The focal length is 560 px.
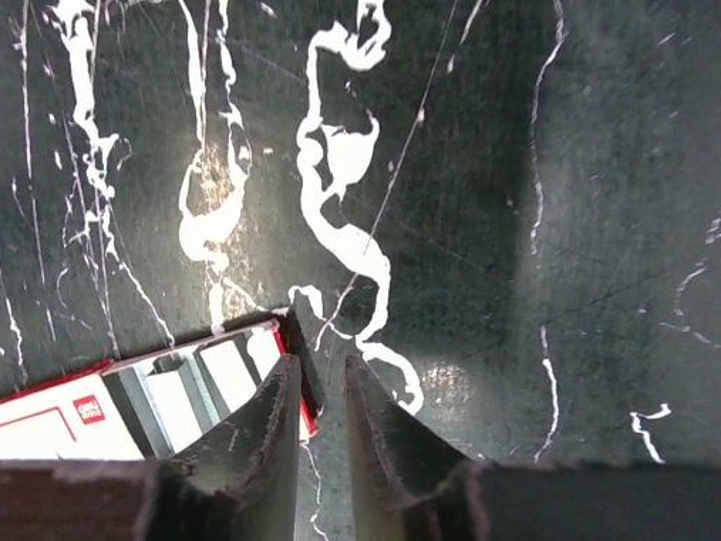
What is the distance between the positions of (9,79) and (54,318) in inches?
3.00

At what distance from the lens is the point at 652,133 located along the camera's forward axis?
5.85 inches

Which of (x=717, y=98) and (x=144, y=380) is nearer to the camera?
(x=717, y=98)

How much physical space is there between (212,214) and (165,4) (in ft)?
0.191

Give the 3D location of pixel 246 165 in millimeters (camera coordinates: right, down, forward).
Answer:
(-33, -30, 162)

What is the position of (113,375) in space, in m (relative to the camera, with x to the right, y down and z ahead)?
(-0.081, 0.034, 0.175)

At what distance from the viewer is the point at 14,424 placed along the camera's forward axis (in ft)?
0.604

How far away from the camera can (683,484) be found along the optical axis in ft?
0.112

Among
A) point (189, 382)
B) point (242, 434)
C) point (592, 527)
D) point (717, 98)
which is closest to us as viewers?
point (592, 527)

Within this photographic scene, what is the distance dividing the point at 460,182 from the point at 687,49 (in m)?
0.062

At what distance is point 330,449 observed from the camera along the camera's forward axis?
0.605 ft

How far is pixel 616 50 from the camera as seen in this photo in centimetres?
14.4

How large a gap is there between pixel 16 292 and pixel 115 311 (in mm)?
37

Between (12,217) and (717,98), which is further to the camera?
(12,217)

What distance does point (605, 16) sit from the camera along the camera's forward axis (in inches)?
5.62

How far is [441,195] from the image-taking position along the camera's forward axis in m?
0.158

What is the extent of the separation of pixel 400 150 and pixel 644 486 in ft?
0.430

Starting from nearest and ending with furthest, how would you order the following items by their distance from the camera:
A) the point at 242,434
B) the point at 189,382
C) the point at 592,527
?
the point at 592,527 < the point at 242,434 < the point at 189,382

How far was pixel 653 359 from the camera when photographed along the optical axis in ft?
0.537

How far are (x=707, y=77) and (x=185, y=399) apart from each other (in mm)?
171

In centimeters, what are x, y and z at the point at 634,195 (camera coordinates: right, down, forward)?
(7.3, -2.0, 15.3)

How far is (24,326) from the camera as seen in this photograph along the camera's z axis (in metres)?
0.186

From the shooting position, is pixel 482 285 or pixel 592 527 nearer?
pixel 592 527
